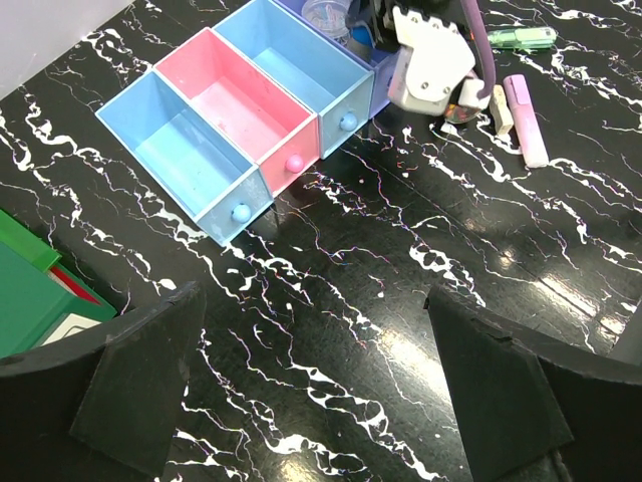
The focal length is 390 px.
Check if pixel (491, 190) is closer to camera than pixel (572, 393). no
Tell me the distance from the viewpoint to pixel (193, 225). 41.3 cm
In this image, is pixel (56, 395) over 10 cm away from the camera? no
